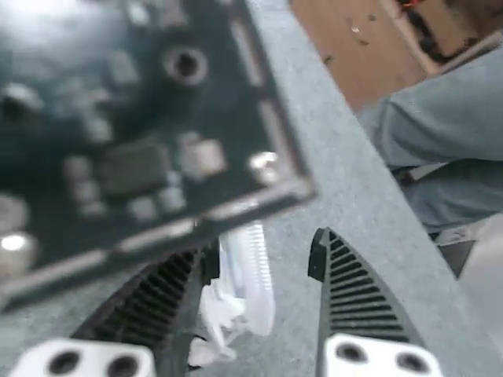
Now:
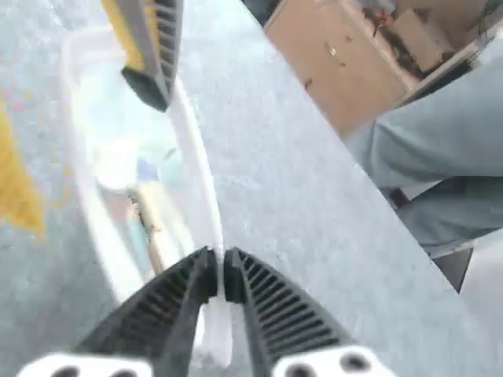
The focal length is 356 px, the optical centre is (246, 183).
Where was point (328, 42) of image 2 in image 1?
[351, 18]
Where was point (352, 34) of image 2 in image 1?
[375, 13]
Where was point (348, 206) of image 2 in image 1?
[357, 180]
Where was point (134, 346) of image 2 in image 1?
on the gripper
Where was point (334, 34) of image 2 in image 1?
[357, 11]
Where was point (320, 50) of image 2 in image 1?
[342, 27]
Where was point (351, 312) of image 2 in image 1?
hidden
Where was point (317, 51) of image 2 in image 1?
[339, 28]
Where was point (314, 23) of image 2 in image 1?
out of view
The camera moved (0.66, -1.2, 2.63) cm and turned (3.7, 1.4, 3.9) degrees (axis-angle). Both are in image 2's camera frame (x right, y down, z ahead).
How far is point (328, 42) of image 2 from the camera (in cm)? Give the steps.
In image 1: (351, 18)
Lens distortion: small
With the camera's turn undone = (351, 18) rotated by (-3.7, -1.4, -3.9) degrees = (329, 40)
Disparity in y = 40 - 42 = -2 px, too small to triangulate
Depth by eye ≈ 142.8 cm
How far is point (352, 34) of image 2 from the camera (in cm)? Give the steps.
In image 1: (375, 13)
Lens distortion: small
With the camera's turn undone = (375, 13) rotated by (-3.7, -1.4, -3.9) degrees = (351, 34)
Disparity in x = 351 - 352 = -1 px, too small to triangulate
Depth by eye ≈ 135.0 cm
